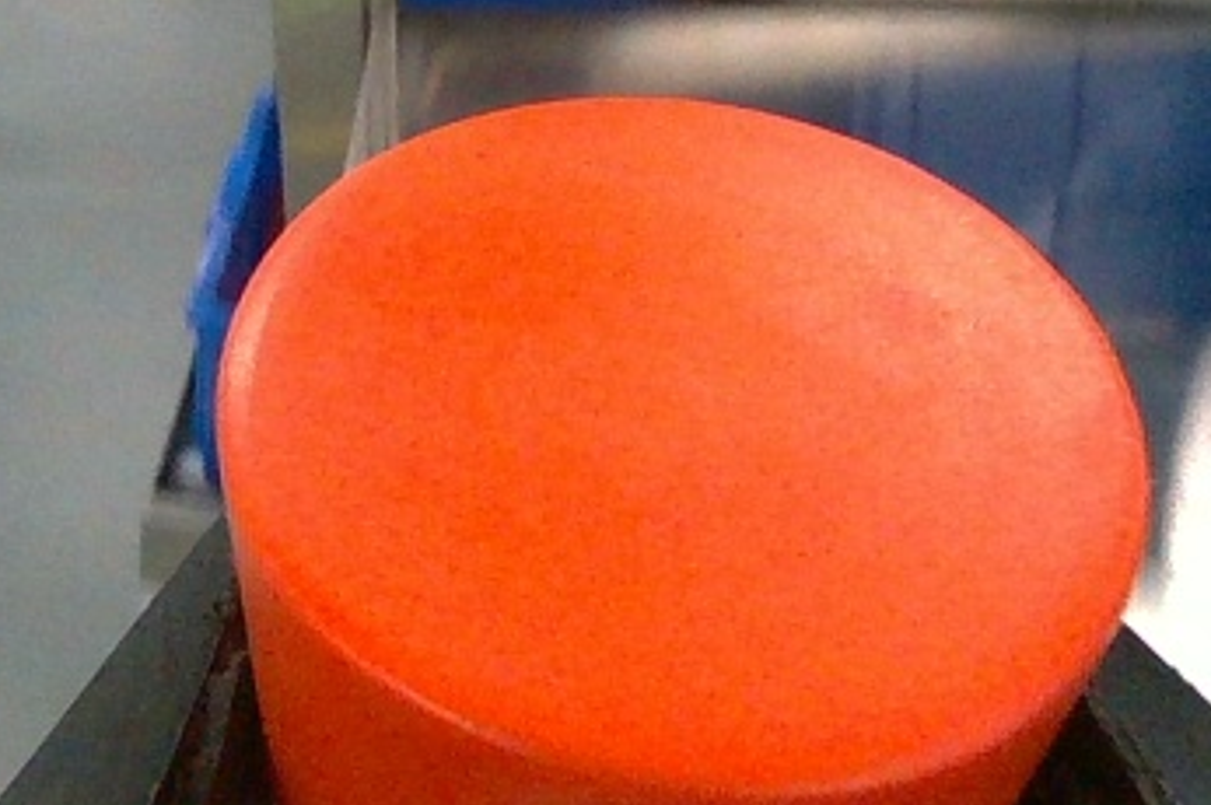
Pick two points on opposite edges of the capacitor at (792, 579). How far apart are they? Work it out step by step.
Real span: about 4.2 cm
Endpoints: (239, 579), (1135, 579)
Apparent span = 1135 - 239 = 896 px
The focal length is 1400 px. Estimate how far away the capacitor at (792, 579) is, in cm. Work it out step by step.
Distance = focal length * real span / apparent span = 1400 * 4.2 / 896 = 6.6 cm
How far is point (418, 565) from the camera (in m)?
0.06
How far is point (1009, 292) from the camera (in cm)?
7.3
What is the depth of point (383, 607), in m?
0.06
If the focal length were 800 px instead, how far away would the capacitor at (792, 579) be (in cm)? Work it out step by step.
Distance = focal length * real span / apparent span = 800 * 4.2 / 896 = 3.8 cm
